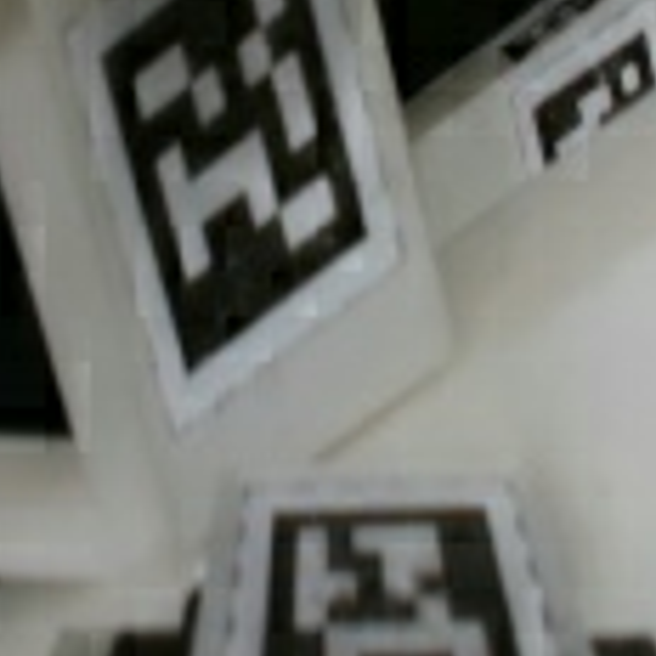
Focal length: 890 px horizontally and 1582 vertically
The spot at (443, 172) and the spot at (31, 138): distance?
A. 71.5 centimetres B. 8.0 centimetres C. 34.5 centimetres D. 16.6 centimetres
B.
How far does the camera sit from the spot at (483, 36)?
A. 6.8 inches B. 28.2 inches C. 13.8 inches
A.
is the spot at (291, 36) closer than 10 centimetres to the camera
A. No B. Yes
B.
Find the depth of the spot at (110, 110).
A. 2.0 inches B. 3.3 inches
B.
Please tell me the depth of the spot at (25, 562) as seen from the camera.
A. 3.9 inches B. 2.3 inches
A.
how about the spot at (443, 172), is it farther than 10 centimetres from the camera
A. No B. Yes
B.
